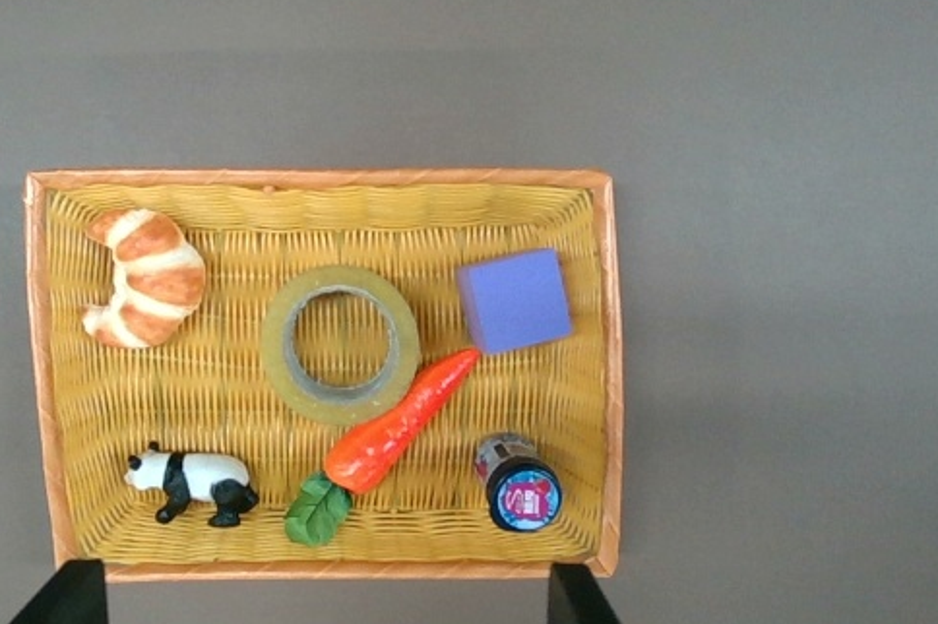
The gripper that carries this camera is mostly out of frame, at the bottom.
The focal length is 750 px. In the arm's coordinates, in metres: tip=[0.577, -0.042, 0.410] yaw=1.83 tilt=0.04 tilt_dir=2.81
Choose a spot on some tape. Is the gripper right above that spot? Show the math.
Tape: at (332, 404)
Spot straight below the gripper: (349, 378)
Offset right in the image ≈ -0.011 m
Offset up in the image ≈ -0.011 m
Image right, in the arm's axes = (cos(yaw), sin(yaw)) = (cos(1.83), sin(1.83)) = (-0.256, 0.967)
Image up, in the arm's axes = (-sin(yaw), cos(yaw)) = (-0.967, -0.256)
Move = offset right × image right + offset up × image up = -0.011 × (-0.256, 0.967) + (-0.011) × (-0.967, -0.256) = (0.013, -0.008) m
Target = tip + move = (0.577, -0.042) + (0.013, -0.008) = (0.590, -0.050) m
Length of the move = √(0.013² + (-0.008)²) = 0.015 m
Lined up (within 0.02 m)? 0.015 < 0.02, so yes
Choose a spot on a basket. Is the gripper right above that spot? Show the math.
Basket: at (198, 394)
Spot straight below the gripper: (349, 378)
Offset right in the image ≈ -0.114 m
Offset up in the image ≈ -0.010 m
Image right, in the arm's axes = (cos(yaw), sin(yaw)) = (cos(1.83), sin(1.83)) = (-0.256, 0.967)
Image up, in the arm's axes = (-sin(yaw), cos(yaw)) = (-0.967, -0.256)
Move = offset right × image right + offset up × image up = -0.114 × (-0.256, 0.967) + (-0.010) × (-0.967, -0.256) = (0.039, -0.108) m
Target = tip + move = (0.577, -0.042) + (0.039, -0.108) = (0.616, -0.150) m
Length of the move = √(0.039² + (-0.108)²) = 0.115 m
Lined up (within 0.02 m)? 0.115 ≥ 0.02, so no
